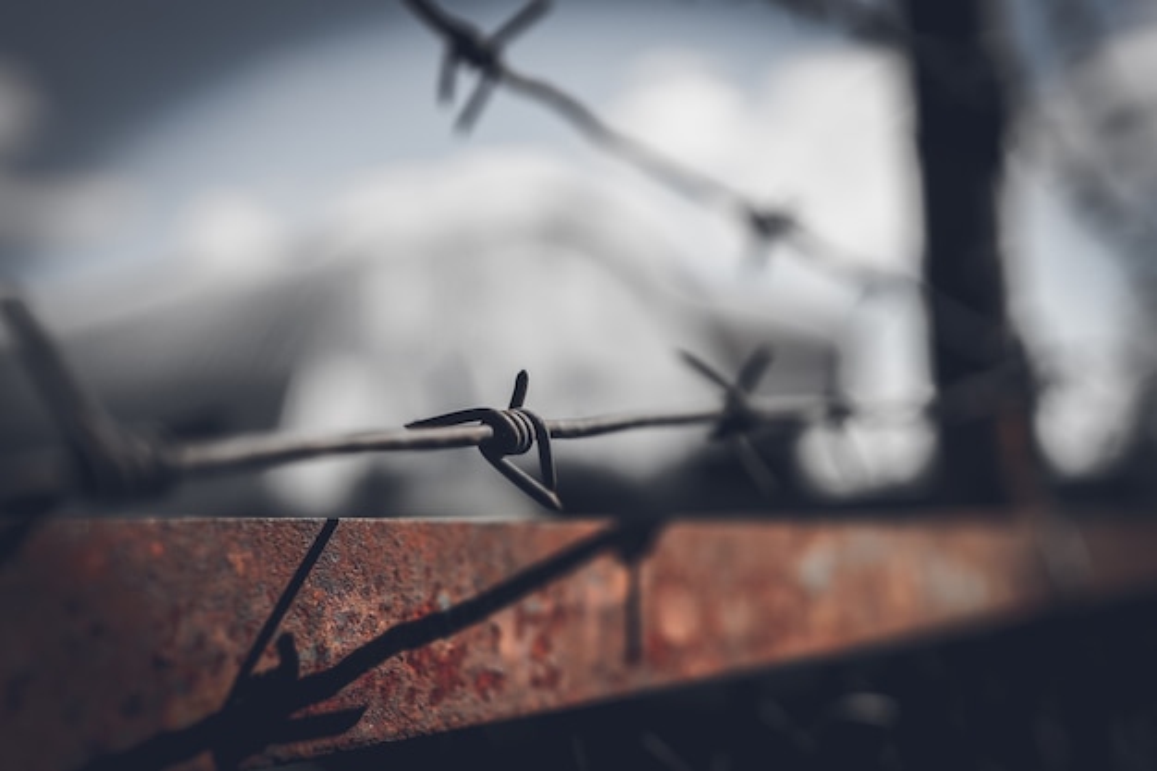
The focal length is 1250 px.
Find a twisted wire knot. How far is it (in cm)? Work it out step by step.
Location: (511, 442)
Endpoints: (470, 409), (560, 500)
Size in the image = sqrt((560 - 470)^2 + (500 - 409)^2) = 128 px
True size ≈ 2.4 cm
Distance from the camera = focal length * true size / size in the image = 1250 * 2.4 / 128 = 23.4 cm
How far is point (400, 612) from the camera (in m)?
0.255
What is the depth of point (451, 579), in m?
0.267
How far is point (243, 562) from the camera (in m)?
0.231
